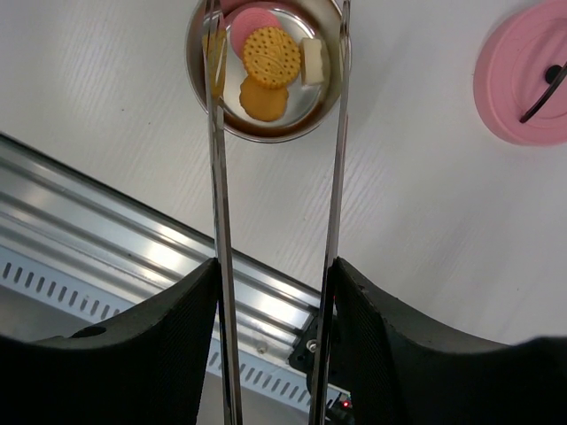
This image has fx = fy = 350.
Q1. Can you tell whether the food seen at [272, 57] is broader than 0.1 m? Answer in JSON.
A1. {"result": false}

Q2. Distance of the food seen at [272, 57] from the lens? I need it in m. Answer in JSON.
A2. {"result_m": 0.276}

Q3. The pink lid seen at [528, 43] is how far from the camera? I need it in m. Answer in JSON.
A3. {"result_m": 0.293}

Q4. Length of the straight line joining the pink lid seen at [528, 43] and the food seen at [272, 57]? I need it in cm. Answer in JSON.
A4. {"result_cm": 21.9}

